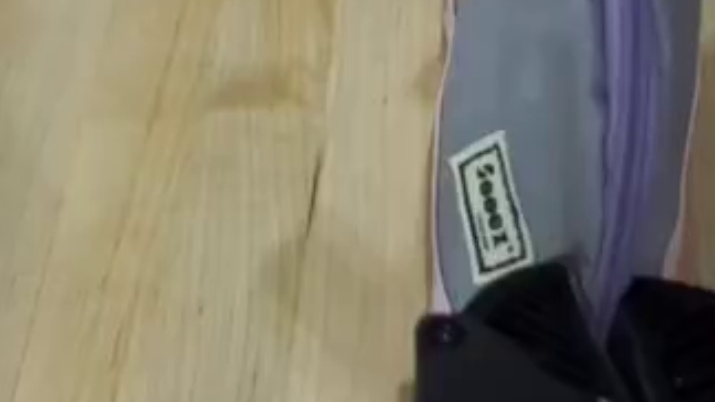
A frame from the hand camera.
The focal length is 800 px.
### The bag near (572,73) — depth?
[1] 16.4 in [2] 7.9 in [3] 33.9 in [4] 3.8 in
2

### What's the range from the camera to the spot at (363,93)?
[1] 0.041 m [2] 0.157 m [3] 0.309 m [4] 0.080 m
3

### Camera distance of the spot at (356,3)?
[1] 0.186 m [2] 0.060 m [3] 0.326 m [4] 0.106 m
3

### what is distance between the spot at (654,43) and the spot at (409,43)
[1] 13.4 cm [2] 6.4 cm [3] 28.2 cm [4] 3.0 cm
1

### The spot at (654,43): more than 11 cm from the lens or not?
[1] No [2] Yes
2

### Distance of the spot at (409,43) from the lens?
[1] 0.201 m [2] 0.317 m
2

